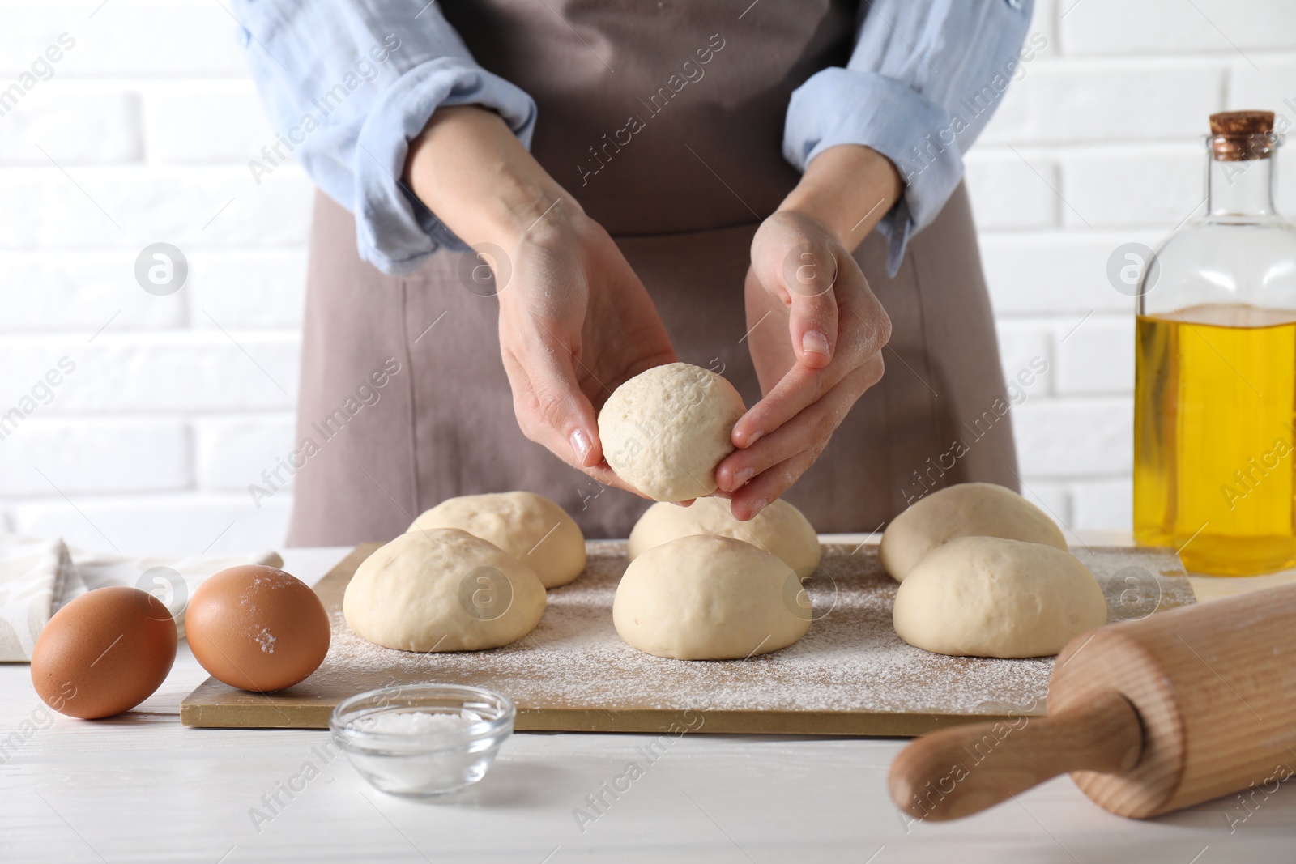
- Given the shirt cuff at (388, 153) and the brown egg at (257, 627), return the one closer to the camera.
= brown egg
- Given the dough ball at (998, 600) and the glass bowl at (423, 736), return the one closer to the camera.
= glass bowl
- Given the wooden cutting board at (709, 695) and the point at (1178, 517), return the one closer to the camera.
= wooden cutting board at (709, 695)
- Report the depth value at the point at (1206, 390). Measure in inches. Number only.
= 31.5
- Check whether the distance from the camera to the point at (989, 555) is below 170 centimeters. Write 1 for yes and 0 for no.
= 1
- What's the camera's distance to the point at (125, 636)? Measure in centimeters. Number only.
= 66.2
